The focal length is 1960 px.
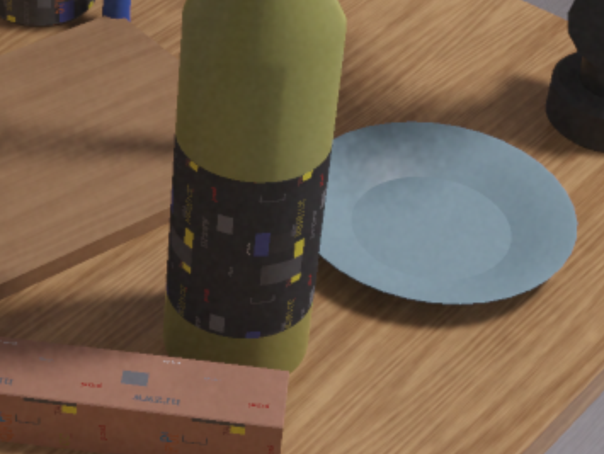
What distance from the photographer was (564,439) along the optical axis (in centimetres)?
203.7

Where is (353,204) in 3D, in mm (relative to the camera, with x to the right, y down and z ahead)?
(33, -15, 1289)

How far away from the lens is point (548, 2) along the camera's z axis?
267.2 cm

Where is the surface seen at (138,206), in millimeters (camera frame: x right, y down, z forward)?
(-105, -13, 1254)

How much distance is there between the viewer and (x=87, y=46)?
1386 mm

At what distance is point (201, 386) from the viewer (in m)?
1.099

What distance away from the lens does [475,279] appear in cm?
123.9

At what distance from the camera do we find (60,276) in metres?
1.216

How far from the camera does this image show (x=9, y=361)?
43.30 inches

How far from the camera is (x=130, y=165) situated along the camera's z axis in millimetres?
1286

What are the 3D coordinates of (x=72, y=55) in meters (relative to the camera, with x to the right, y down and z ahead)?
(-0.162, -0.121, 1.376)

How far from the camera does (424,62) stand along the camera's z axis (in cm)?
143.0
